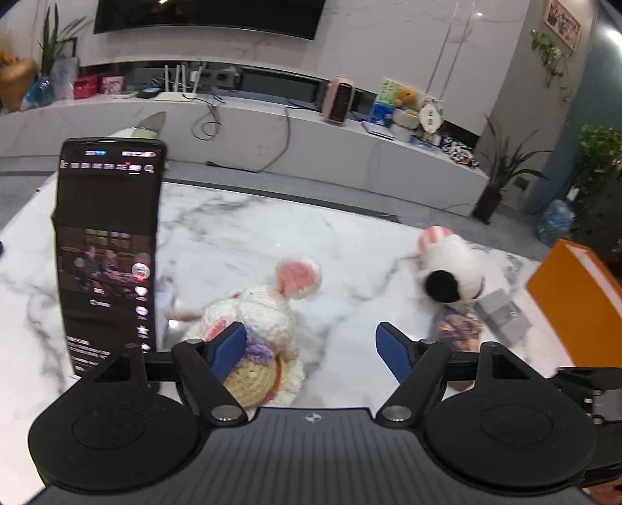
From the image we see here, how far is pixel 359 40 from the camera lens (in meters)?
1.167

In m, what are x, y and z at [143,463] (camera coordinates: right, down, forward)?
(-0.033, 0.040, 0.039)

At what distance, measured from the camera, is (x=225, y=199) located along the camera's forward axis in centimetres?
39.3

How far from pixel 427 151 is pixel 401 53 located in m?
0.575

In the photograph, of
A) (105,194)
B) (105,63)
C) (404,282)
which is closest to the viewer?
(105,194)

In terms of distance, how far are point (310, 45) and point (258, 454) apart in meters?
1.597

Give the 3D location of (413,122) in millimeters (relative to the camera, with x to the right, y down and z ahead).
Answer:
(527, -721, 1337)

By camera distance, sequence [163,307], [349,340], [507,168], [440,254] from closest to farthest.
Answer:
1. [163,307]
2. [349,340]
3. [440,254]
4. [507,168]

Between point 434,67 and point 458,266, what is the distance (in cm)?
153.6

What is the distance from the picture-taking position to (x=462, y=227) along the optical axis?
5.004 feet

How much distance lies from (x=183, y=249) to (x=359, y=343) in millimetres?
213

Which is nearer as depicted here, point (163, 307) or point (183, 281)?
point (163, 307)

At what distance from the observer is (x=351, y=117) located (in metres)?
1.469

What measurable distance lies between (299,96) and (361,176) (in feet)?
1.826

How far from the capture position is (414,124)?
1346 mm

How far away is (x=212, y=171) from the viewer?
1276 millimetres

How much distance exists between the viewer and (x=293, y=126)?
1.233m

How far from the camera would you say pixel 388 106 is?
4.544 ft

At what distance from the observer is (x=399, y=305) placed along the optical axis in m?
0.321

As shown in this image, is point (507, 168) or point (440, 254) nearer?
point (440, 254)

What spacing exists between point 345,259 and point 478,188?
61.45 inches

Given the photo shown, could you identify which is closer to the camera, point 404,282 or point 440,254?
point 440,254

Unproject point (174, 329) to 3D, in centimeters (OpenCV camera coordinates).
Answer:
(-11.8, 6.0, 22.6)
